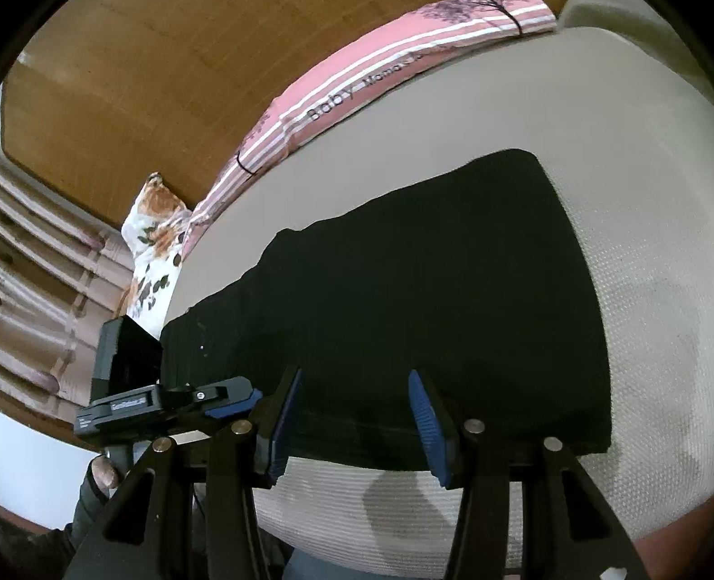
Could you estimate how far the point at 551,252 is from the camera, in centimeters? The estimated depth of the point at 551,252 from the camera is 13.4 centimetres.
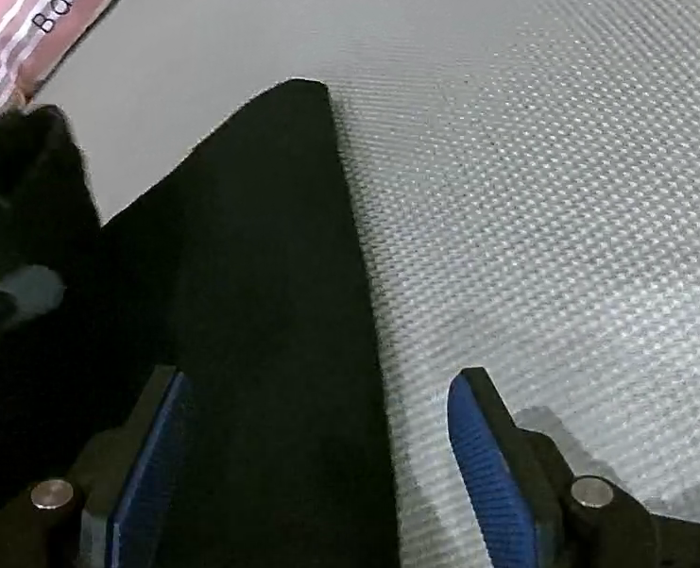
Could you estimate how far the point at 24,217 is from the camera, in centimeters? The estimated depth of the point at 24,217 from the camera is 18.8 centimetres.
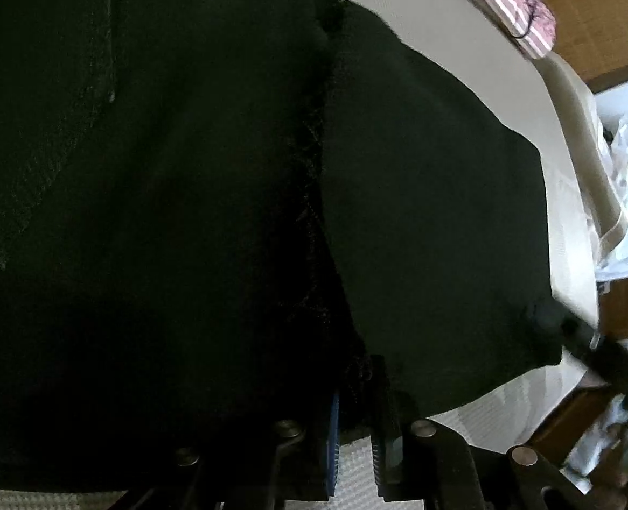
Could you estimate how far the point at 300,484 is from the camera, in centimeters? The estimated depth of the point at 300,484 from the camera is 6.6 centimetres.
